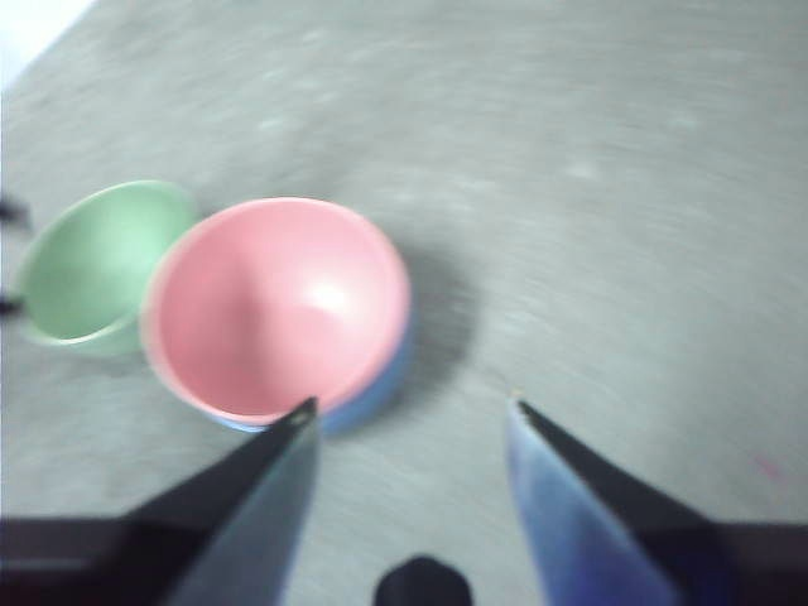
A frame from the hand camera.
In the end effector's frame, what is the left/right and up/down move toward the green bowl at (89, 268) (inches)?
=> 10.6 inches to the left; 2.9 inches down.
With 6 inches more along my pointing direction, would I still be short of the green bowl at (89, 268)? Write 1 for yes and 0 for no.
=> 1
